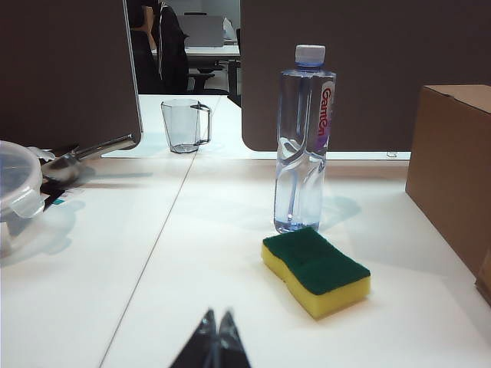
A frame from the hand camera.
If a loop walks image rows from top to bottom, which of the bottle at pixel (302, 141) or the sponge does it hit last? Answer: The sponge
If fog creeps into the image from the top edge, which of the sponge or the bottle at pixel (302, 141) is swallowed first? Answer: The bottle
